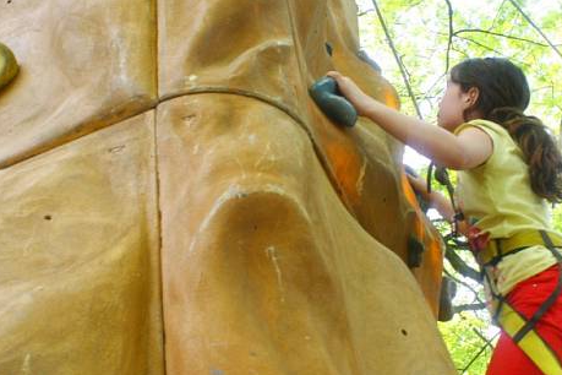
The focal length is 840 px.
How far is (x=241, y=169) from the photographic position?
150 cm

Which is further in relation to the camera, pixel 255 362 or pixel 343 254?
pixel 343 254

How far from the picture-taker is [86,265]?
1.43 meters

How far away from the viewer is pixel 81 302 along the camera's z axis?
1.37m

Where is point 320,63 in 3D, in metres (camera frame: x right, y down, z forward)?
(0.12, -0.37, 2.50)

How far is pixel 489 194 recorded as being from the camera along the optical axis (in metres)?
2.52

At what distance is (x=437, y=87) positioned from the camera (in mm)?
6926

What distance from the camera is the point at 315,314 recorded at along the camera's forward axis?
4.80 ft

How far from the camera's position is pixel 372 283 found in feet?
6.44

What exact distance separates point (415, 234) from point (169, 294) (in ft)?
4.42

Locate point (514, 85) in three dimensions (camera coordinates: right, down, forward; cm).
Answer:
(80, -35, 280)

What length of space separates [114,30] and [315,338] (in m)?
0.81

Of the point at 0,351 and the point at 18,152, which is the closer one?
the point at 0,351

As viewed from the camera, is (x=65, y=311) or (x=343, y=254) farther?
(x=343, y=254)

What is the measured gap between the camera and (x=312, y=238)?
1486 mm

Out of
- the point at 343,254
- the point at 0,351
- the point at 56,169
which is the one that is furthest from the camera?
the point at 343,254

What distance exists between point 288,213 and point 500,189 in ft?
4.05

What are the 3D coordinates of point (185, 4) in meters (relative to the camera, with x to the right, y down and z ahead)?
(-0.20, -0.39, 1.82)

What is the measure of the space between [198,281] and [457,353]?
18.7ft

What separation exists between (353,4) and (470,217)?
1.11 m

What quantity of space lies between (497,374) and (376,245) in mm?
537

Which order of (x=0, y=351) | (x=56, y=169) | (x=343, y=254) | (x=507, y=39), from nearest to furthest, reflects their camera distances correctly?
(x=0, y=351) < (x=56, y=169) < (x=343, y=254) < (x=507, y=39)

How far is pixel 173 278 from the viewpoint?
143 centimetres
